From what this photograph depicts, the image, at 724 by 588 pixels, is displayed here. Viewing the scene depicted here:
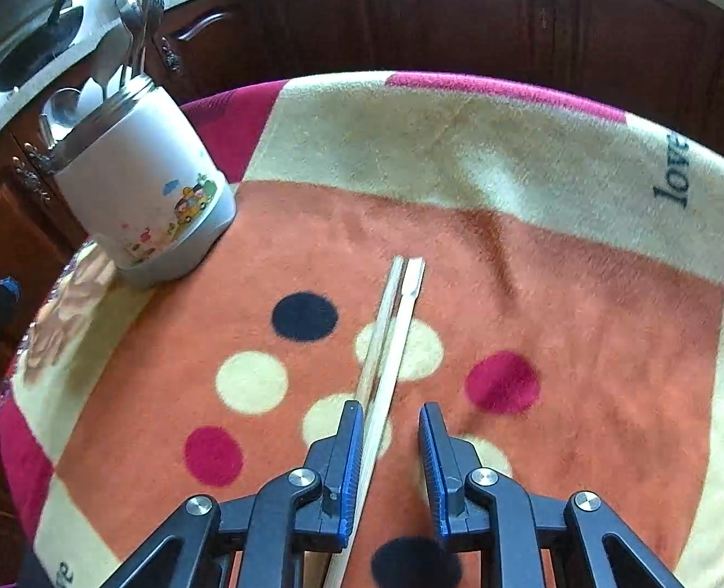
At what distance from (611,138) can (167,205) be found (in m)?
0.264

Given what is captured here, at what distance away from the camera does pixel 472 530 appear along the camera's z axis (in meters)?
0.060

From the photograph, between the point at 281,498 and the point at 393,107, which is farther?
the point at 393,107

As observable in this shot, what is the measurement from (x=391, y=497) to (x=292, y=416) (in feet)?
0.179

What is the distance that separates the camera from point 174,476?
0.129m

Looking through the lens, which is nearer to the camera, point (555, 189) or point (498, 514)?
point (498, 514)

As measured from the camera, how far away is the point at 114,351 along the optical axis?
18.5cm

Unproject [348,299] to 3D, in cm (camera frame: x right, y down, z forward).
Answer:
(-0.7, 0.3, 16.7)

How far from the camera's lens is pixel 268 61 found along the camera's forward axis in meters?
0.880

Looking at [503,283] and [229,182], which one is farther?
[229,182]

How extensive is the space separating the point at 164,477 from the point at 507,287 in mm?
192

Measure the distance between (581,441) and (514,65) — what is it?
0.858 m

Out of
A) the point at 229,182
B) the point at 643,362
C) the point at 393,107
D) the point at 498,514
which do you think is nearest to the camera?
the point at 498,514

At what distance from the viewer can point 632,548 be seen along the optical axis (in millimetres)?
38

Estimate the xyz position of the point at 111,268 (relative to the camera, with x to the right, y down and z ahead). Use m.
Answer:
(-0.226, -0.029, 0.244)

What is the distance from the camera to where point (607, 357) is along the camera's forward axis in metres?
0.119

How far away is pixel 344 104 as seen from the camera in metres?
0.217

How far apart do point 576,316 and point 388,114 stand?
0.551 ft

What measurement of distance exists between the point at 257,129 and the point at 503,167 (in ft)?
0.640

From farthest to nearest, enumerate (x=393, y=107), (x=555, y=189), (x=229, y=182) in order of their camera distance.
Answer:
(x=229, y=182), (x=393, y=107), (x=555, y=189)

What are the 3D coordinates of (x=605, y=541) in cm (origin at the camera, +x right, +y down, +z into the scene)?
(5.4, 5.4, 4.5)

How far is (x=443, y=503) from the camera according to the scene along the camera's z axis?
69mm

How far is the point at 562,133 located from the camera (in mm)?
156
